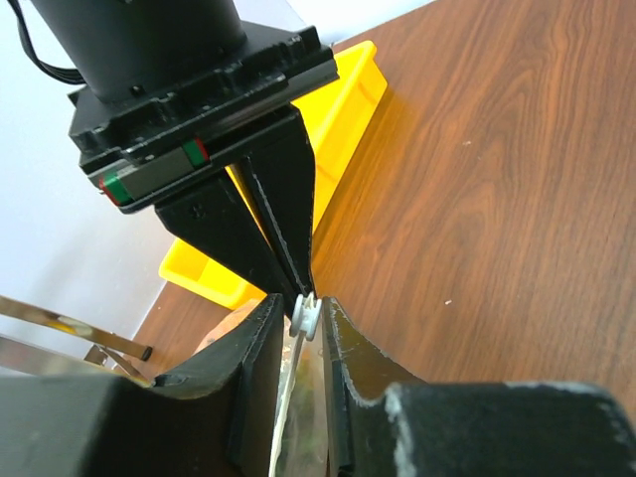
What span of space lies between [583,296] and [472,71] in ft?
0.946

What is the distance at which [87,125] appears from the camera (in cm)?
10.8

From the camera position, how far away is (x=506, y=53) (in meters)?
0.402

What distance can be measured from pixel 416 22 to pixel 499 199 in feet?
1.244

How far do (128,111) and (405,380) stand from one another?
10.0cm

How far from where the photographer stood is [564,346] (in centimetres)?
23.2

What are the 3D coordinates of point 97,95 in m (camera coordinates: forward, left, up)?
(0.122, 0.072, 0.046)

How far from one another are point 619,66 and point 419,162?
0.581ft

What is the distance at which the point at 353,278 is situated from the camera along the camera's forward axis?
0.382 meters

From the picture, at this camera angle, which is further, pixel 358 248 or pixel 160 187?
pixel 358 248

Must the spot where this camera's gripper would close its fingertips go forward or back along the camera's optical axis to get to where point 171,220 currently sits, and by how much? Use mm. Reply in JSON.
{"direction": "back", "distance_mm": 33}

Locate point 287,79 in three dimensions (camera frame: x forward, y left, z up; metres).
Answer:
(0.114, 0.011, 0.048)

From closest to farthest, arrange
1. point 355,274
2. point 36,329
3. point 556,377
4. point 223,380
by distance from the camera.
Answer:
1. point 223,380
2. point 556,377
3. point 355,274
4. point 36,329

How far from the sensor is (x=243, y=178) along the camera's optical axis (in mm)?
123

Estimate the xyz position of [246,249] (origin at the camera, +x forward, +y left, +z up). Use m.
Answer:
(0.132, 0.026, -0.003)

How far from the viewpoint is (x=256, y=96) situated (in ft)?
0.360

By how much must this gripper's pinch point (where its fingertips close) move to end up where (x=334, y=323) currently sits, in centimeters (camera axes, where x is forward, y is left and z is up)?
(-3.7, -1.1, 0.1)

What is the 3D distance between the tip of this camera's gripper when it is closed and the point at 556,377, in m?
0.175

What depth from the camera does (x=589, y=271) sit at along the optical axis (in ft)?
0.799

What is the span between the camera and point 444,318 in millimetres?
295

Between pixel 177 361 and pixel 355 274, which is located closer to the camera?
pixel 355 274

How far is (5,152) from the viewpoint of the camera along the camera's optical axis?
52.6 cm

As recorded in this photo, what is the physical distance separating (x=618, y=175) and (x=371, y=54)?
12.60 inches

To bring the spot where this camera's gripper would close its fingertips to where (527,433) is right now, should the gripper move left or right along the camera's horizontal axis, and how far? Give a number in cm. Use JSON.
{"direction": "right", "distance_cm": 2.5}

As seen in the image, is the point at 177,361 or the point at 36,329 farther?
the point at 36,329

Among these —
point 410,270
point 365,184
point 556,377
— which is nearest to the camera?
point 556,377
